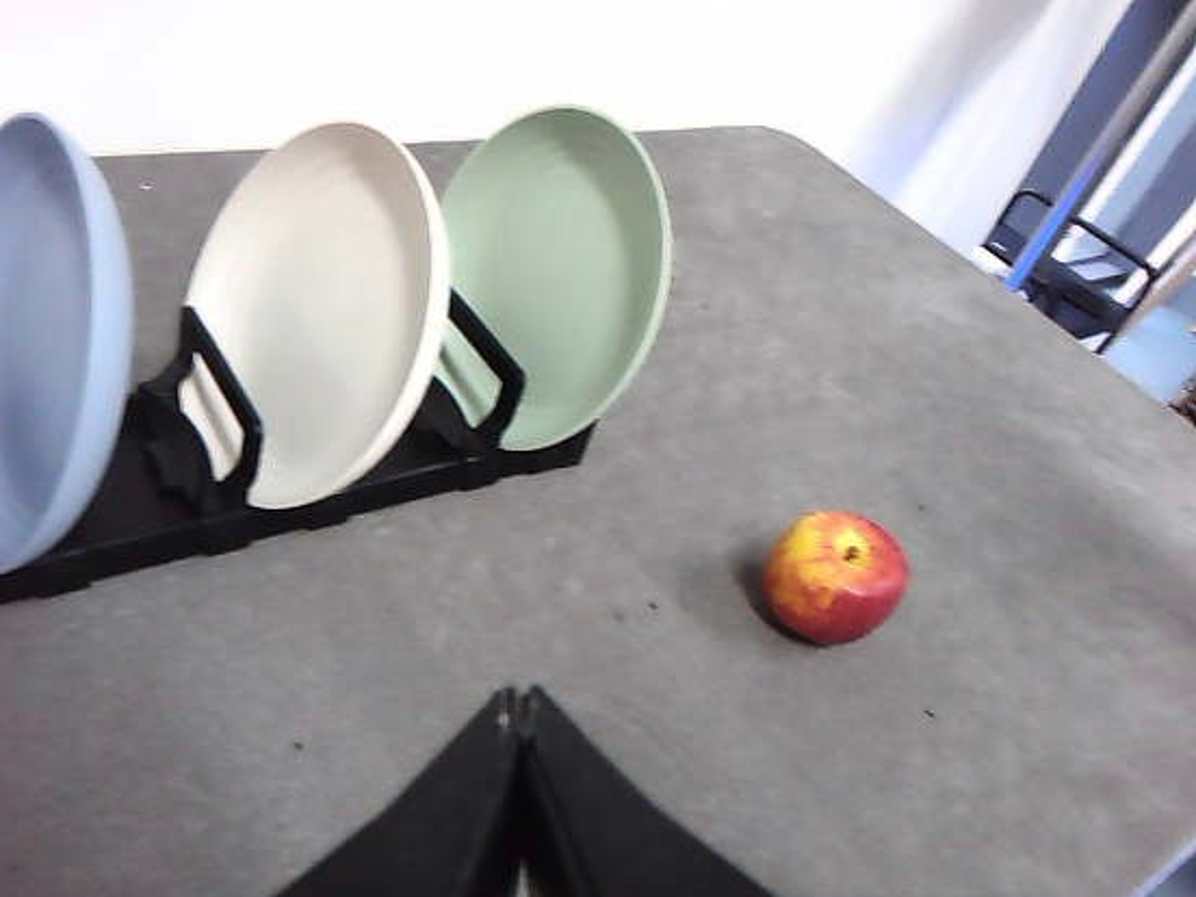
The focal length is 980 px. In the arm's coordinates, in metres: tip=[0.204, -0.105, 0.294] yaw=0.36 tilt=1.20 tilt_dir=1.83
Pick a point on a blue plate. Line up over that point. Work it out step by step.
Blue plate: pixel (22, 334)
Where the gripper would land: below the picture
Gap right in the picture ≈ -0.194 m
Gap up in the picture ≈ 0.326 m
Picture right, in the arm's axes = (cos(yaw), sin(yaw)) = (cos(0.36), sin(0.36)) = (0.936, 0.352)
Picture up, in the arm's axes = (-sin(yaw), cos(yaw)) = (-0.352, 0.936)
Move = gap right * picture right + gap up * picture up = -0.194 * (0.936, 0.352) + 0.326 * (-0.352, 0.936) = (-0.296, 0.237) m
Target = tip + move = (0.204, -0.105) + (-0.296, 0.237) = (-0.092, 0.132) m
Distance to move = sqrt((-0.296)^2 + 0.237^2) = 0.379 m
Already lined up (within 0.02 m)? 0.379 >= 0.02, so no
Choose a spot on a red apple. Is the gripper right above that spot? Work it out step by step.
Red apple: pixel (839, 577)
Where the gripper would land: below the picture
Gap right in the picture ≈ 0.229 m
Gap up in the picture ≈ 0.287 m
Picture right, in the arm's axes = (cos(yaw), sin(yaw)) = (cos(0.36), sin(0.36)) = (0.936, 0.352)
Picture up, in the arm's axes = (-sin(yaw), cos(yaw)) = (-0.352, 0.936)
Move = gap right * picture right + gap up * picture up = 0.229 * (0.936, 0.352) + 0.287 * (-0.352, 0.936) = (0.113, 0.349) m
Target = tip + move = (0.204, -0.105) + (0.113, 0.349) = (0.317, 0.244) m
Distance to move = sqrt(0.113^2 + 0.349^2) = 0.367 m
Lined up (within 0.02 m)? 0.367 >= 0.02, so no
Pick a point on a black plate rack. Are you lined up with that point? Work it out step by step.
Black plate rack: pixel (137, 510)
Where the gripper would land: below the picture
Gap right in the picture ≈ -0.139 m
Gap up in the picture ≈ 0.304 m
Picture right, in the arm's axes = (cos(yaw), sin(yaw)) = (cos(0.36), sin(0.36)) = (0.936, 0.352)
Picture up, in the arm's axes = (-sin(yaw), cos(yaw)) = (-0.352, 0.936)
Move = gap right * picture right + gap up * picture up = -0.139 * (0.936, 0.352) + 0.304 * (-0.352, 0.936) = (-0.237, 0.236) m
Target = tip + move = (0.204, -0.105) + (-0.237, 0.236) = (-0.033, 0.131) m
Distance to move = sqrt((-0.237)^2 + 0.236^2) = 0.334 m
Lined up (within 0.02 m)? 0.334 >= 0.02, so no
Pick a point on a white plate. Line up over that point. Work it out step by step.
White plate: pixel (319, 310)
Where the gripper would land: below the picture
Gap right in the picture ≈ -0.066 m
Gap up in the picture ≈ 0.396 m
Picture right, in the arm's axes = (cos(yaw), sin(yaw)) = (cos(0.36), sin(0.36)) = (0.936, 0.352)
Picture up, in the arm's axes = (-sin(yaw), cos(yaw)) = (-0.352, 0.936)
Move = gap right * picture right + gap up * picture up = -0.066 * (0.936, 0.352) + 0.396 * (-0.352, 0.936) = (-0.201, 0.347) m
Target = tip + move = (0.204, -0.105) + (-0.201, 0.347) = (0.003, 0.242) m
Distance to move = sqrt((-0.201)^2 + 0.347^2) = 0.401 m
Already lined up (within 0.02 m)? 0.401 >= 0.02, so no
